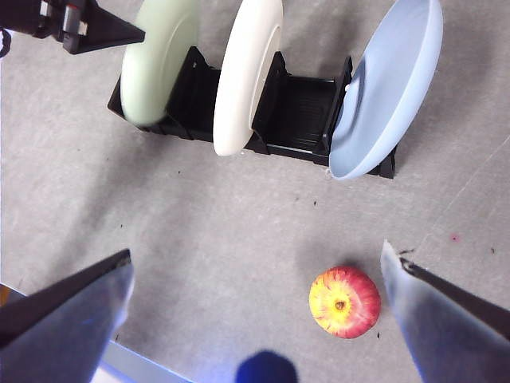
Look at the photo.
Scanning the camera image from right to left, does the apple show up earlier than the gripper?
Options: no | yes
yes
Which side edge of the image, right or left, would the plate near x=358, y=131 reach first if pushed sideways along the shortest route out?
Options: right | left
right
